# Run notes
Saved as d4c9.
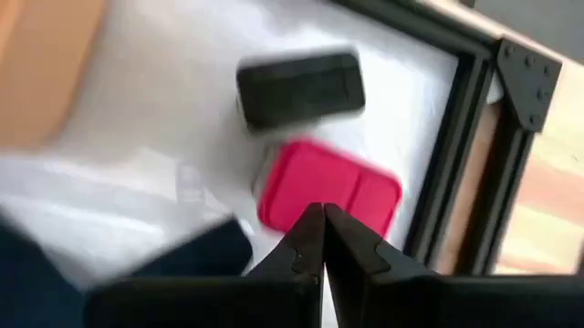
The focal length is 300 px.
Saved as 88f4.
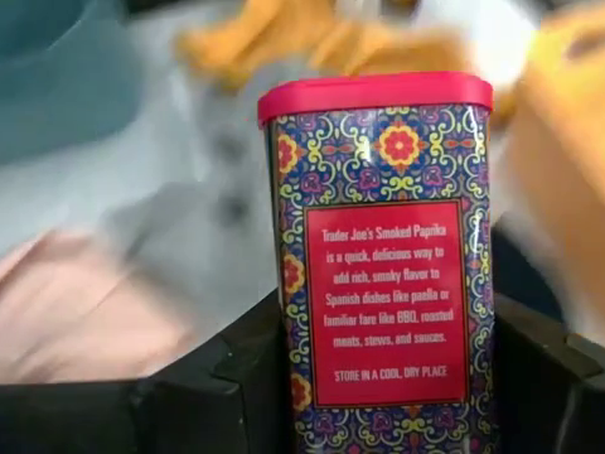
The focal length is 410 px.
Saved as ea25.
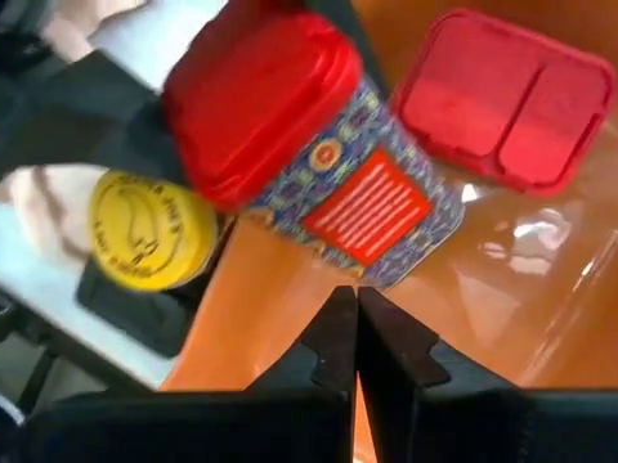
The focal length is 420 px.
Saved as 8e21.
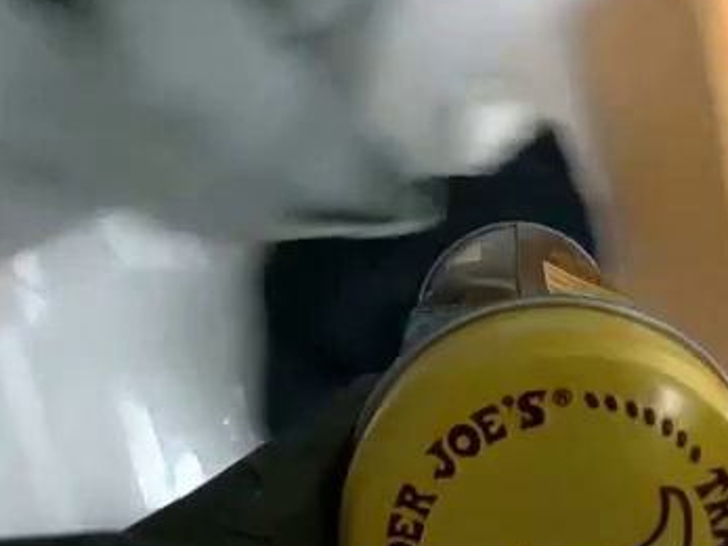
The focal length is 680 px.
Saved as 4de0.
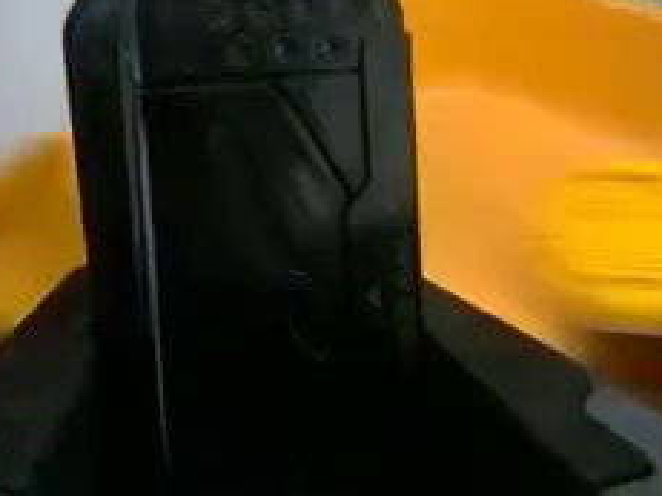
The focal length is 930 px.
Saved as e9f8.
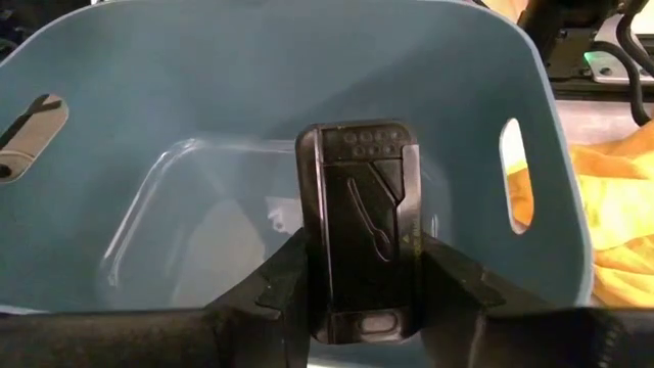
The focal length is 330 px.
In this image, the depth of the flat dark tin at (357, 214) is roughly 8.2cm.
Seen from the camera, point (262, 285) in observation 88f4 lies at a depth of 32.3cm.
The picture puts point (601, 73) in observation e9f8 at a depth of 28.5cm.
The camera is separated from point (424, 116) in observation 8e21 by 34.4cm.
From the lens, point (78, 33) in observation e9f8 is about 22.1cm away.
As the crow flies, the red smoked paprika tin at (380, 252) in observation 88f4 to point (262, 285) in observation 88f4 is 25.4cm.
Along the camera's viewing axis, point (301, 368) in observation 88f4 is 7.8cm out.
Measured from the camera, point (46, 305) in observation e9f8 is 19.2cm away.
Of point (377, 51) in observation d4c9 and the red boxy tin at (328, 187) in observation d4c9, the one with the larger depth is point (377, 51) in observation d4c9.
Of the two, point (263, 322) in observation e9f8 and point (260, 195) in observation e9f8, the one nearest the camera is point (263, 322) in observation e9f8.
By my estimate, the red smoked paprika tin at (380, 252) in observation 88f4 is 7.6cm from the camera.
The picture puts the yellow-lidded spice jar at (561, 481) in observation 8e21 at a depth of 6.4cm.
